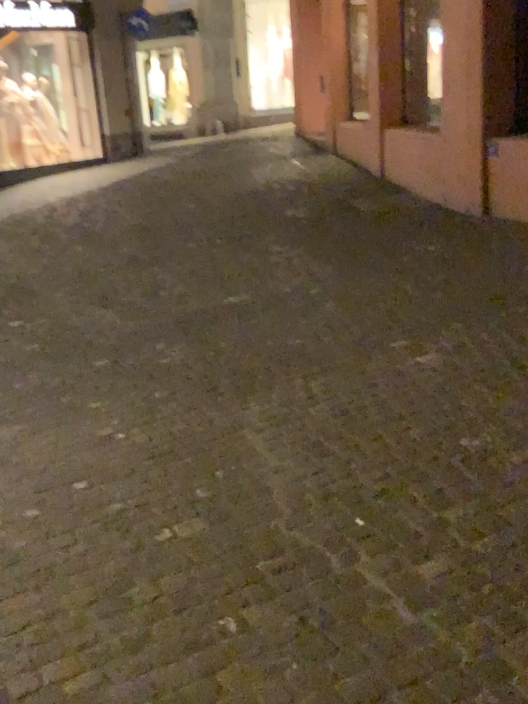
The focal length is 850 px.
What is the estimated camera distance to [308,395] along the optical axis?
401 centimetres

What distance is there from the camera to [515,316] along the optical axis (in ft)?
15.6

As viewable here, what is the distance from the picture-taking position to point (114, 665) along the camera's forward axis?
7.25 ft

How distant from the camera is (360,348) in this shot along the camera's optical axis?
15.1 ft

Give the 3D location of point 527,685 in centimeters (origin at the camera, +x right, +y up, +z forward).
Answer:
(59, -76, 194)

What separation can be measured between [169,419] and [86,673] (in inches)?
73.6

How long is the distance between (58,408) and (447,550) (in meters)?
2.47

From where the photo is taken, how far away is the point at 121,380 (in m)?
4.69

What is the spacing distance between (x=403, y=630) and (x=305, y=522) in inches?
27.5

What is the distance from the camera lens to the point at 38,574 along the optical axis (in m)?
2.74

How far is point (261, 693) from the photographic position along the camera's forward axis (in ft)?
6.66

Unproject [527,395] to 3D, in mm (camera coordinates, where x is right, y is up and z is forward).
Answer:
(1115, -188, 3658)

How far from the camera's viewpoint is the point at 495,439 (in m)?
3.27

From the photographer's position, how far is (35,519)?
3.15 metres

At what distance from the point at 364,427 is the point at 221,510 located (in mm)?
821

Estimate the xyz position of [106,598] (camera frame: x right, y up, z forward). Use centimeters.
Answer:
(-48, -75, 254)
